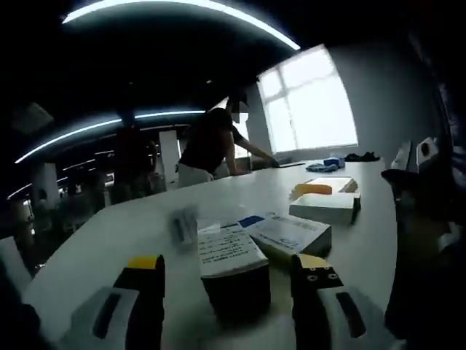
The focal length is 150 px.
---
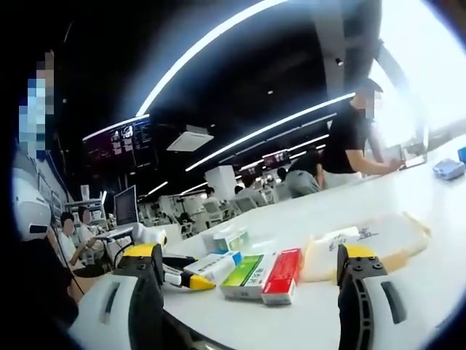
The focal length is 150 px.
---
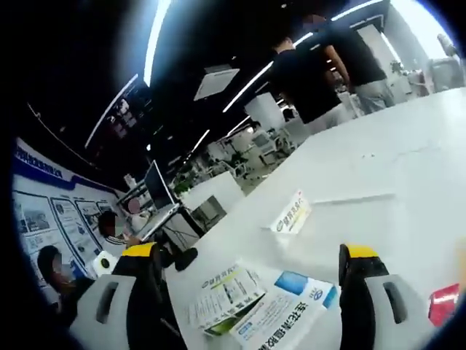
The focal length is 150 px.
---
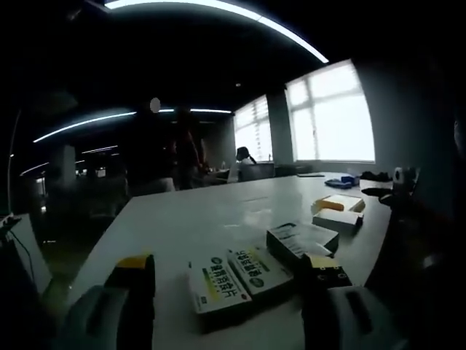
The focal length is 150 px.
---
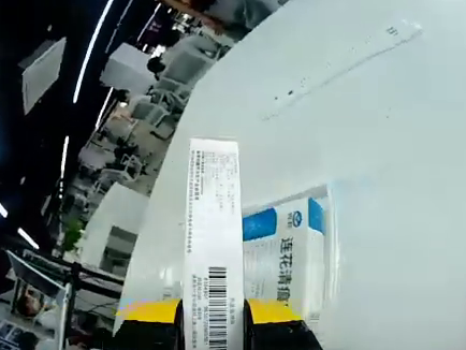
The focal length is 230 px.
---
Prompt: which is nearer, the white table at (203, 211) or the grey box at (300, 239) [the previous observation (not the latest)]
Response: grey box

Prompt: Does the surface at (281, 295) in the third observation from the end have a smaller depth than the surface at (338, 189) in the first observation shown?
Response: Yes.

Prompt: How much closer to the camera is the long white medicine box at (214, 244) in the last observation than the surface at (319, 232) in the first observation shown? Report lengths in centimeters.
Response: 4.4

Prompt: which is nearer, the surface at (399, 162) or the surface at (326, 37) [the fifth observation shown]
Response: surface at (399, 162)

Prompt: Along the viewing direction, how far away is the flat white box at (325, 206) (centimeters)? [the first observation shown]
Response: 22.5

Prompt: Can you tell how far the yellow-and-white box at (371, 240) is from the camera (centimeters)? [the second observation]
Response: 19.2

